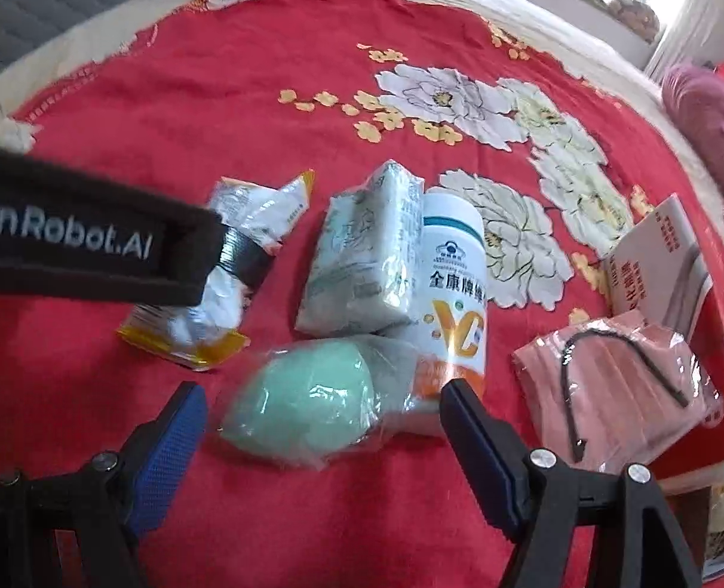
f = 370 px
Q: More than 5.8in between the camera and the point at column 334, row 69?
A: Yes.
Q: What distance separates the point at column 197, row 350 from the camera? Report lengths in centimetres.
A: 13.8cm.
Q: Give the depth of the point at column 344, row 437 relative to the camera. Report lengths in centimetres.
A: 11.9cm.
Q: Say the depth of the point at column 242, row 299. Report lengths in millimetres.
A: 154mm.
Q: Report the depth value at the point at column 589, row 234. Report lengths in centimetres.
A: 24.6cm.
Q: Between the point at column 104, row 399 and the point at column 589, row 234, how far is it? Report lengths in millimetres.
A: 326mm.
